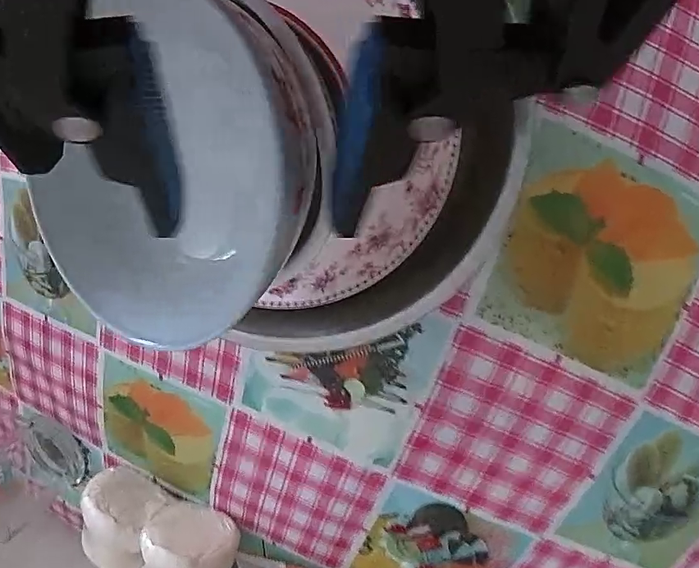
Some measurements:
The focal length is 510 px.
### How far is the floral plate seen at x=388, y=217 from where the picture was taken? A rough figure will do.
0.23 m.

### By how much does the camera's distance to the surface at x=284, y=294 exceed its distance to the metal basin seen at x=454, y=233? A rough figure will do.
0.04 m.

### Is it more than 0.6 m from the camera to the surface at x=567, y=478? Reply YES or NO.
NO.

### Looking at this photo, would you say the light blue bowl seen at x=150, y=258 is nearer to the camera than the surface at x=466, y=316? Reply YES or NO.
YES.

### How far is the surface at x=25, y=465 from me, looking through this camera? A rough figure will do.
0.38 m.

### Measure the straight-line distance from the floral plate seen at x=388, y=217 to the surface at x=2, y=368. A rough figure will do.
0.43 m.

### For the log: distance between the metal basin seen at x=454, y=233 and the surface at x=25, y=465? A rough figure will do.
0.43 m.

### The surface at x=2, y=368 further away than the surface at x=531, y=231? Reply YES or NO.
YES.

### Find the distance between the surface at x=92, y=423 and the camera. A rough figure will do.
0.40 m.

